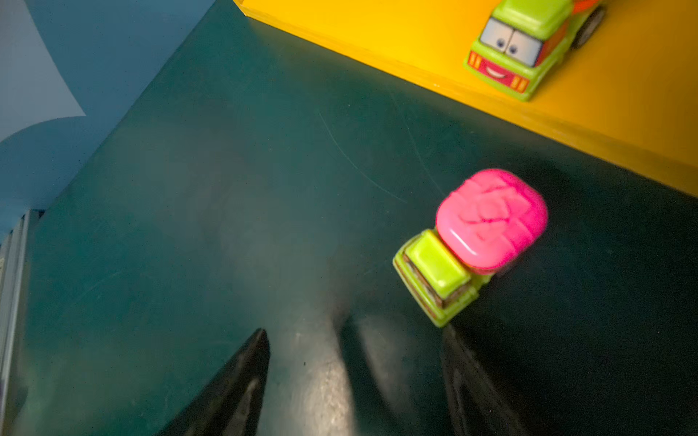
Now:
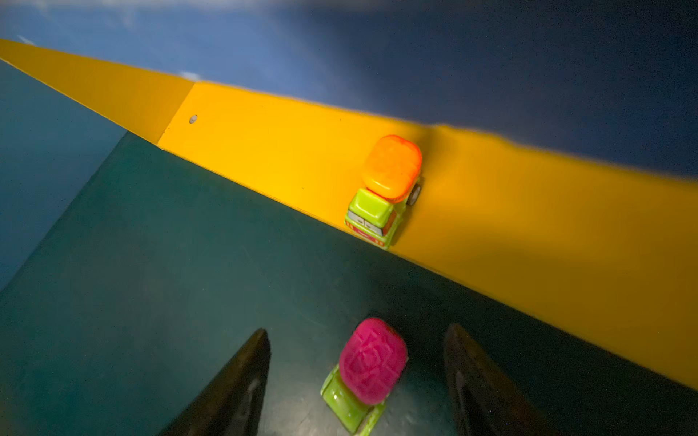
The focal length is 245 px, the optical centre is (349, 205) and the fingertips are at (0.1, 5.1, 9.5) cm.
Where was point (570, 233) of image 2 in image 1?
out of view
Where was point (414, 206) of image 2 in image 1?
[581, 49]
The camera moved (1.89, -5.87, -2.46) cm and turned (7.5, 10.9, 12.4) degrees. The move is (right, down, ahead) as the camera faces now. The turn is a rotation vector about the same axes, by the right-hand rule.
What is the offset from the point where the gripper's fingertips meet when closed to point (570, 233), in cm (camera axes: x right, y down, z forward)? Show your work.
Same point in image 1: out of view, so can't triangulate
Depth: about 11.7 cm
Right of the camera = (x - centre x) * depth / focal length = (570 - 349) * 11.7 / 245 = 10.6 cm
Down from the camera = (y - centre y) * depth / focal length = (233 - 205) * 11.7 / 245 = 1.3 cm
From the fingertips = (right, down, depth) - fingertips = (10.6, 1.3, 11.7) - (0.1, 5.1, 9.5) = (10.5, -3.8, 2.2) cm
Would the fingertips close on that exact spot? no
